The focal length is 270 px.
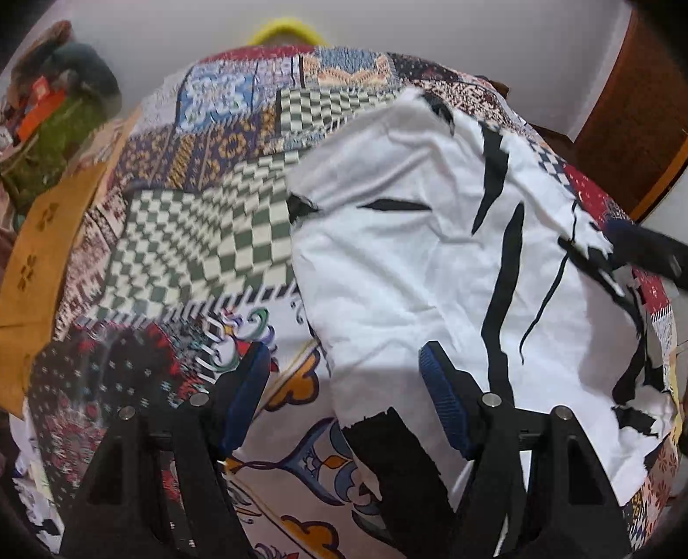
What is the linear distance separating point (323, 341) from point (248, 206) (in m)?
0.14

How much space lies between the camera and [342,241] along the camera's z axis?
0.13 metres

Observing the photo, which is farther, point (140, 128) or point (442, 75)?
point (442, 75)

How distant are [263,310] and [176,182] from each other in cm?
25.6

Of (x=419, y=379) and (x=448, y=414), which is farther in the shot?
(x=419, y=379)

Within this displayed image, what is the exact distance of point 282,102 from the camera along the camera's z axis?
0.31 meters

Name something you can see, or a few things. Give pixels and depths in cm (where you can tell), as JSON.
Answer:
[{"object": "wooden door", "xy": [641, 93]}, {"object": "patchwork bedcover", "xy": [205, 232], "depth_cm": 24.0}]

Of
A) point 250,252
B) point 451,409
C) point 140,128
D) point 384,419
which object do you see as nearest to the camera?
point 451,409

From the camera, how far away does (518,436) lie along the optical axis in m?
0.05

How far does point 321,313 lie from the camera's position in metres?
0.12

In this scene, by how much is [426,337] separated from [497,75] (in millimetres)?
1747

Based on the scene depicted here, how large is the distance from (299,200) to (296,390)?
0.332ft

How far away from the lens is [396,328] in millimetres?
119

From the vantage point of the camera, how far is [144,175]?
26.1cm

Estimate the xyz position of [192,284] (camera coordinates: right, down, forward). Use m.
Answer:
(-0.119, 0.004, 0.187)

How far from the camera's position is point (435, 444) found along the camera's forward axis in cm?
9.5

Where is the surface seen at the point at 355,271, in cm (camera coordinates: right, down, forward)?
(0.5, -0.4, 12.6)

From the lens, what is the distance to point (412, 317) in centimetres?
12.1
